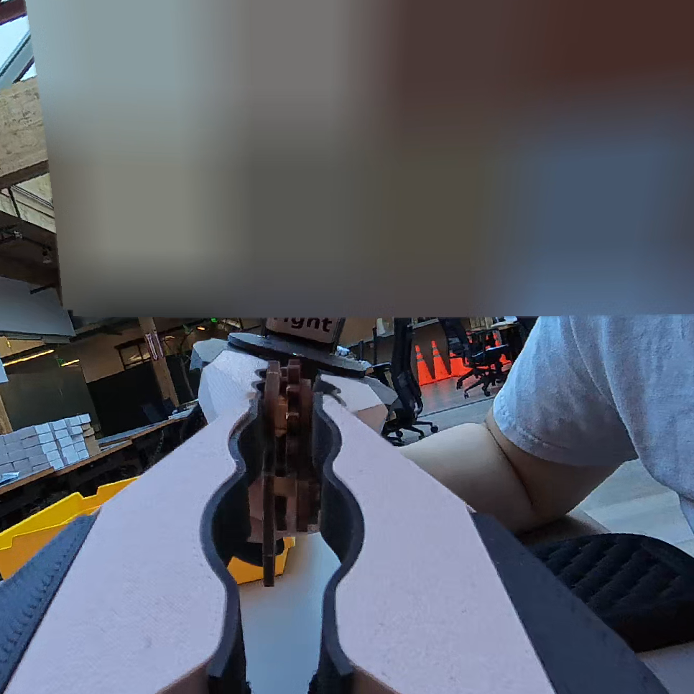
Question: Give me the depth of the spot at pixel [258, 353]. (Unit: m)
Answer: around 0.278 metres

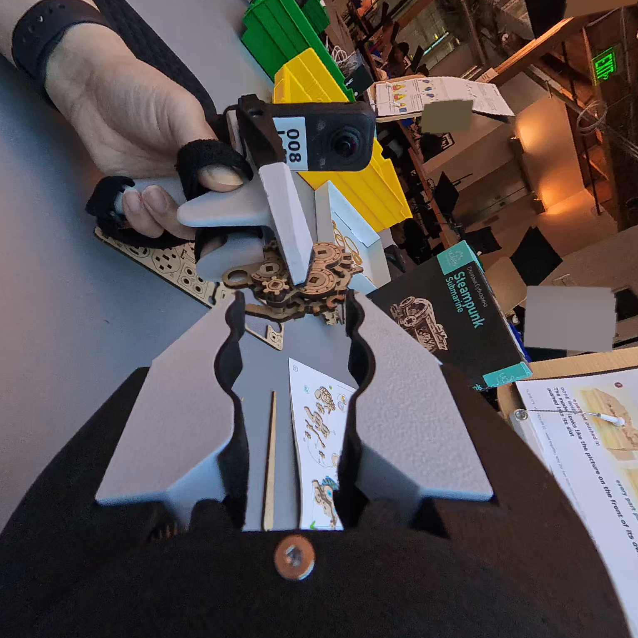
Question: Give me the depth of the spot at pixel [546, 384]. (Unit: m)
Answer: around 0.418 metres

